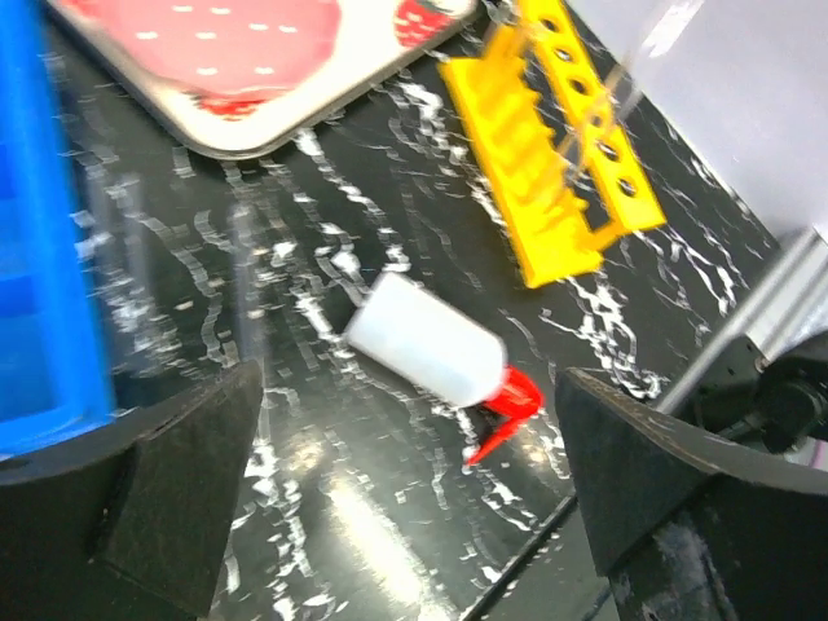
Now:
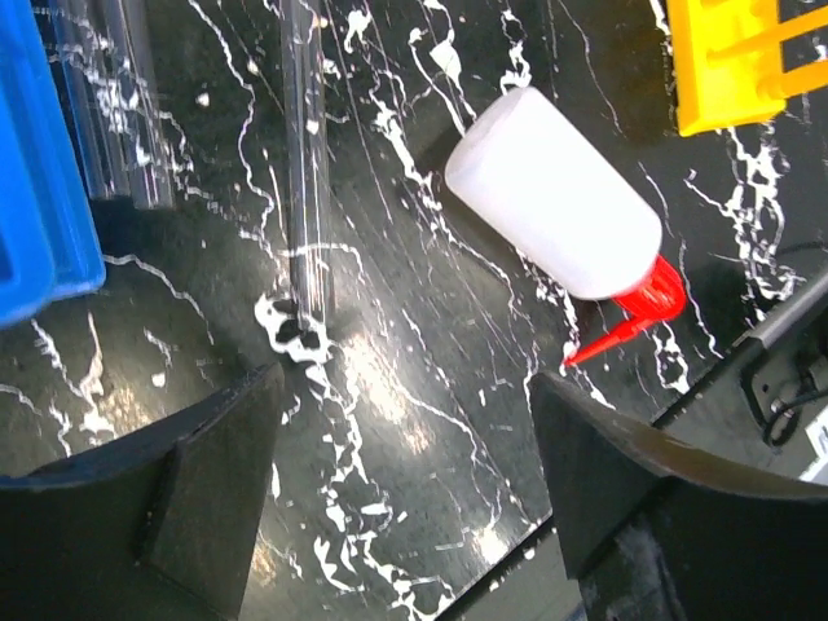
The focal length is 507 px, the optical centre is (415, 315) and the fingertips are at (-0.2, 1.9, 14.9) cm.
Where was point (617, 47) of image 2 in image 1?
[468, 238]
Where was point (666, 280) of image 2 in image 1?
[522, 383]
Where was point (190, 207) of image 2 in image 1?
[169, 374]
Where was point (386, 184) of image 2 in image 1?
[305, 345]
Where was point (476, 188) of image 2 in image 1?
[370, 337]
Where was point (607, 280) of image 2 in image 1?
[470, 387]
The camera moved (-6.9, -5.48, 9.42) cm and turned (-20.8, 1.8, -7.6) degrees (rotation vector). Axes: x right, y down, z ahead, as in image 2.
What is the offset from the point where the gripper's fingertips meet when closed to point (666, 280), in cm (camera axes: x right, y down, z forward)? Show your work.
Match in image 1: (522, 383)
Lens distortion: small
With the camera's turn undone = (522, 383) rotated by (20.8, -1.8, 7.6) degrees = (509, 210)
Shift in x = 509 - 666 = -157 px
Pixels from centre = 509 - 415 = 94 px
Depth = (focal length × move right - pixels from centre × move ahead) / shift = (507 × (-6.9) - 94 × 9.42) / (-157) = (-3498.3 - 885.48) / (-157) = -4383.78 / (-157) = 27.9 cm
Right of the camera ≈ 14.0 cm
Down from the camera ≈ -2.0 cm
Offset = (right, down, depth) - fingertips = (14.0, -2.0, 27.9) - (-0.2, 1.9, 14.9) = (14.2, -3.9, 13.0) cm
Between the fingers? no
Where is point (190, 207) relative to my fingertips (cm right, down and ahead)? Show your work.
Match in image 1: (169, 374)
Lens distortion: small
With the camera's turn undone = (169, 374) rotated by (20.8, -1.8, 7.6) degrees = (146, 150)
Shift in y = 150 - 207 = -57 px
Pixels from centre = 150 - 315 = -165 px
Depth = (focal length × move down - pixels from centre × move ahead) / shift = (507 × (-5.48) - (-165) × 9.42) / (-57) = (-2778.36 - (-1554.3)) / (-57) = -1224.06 / (-57) = 21.5 cm
Right of the camera = (x - centre x) × depth / focal length = (190 - 415) × 21.5 / 507 = -9.5 cm
Down from the camera = (y - centre y) × depth / focal length = (207 - 315) × 21.5 / 507 = -4.6 cm
Offset = (right, down, depth) - fingertips = (-9.5, -4.6, 21.5) - (-0.2, 1.9, 14.9) = (-9.3, -6.5, 6.6) cm
Between the fingers? no
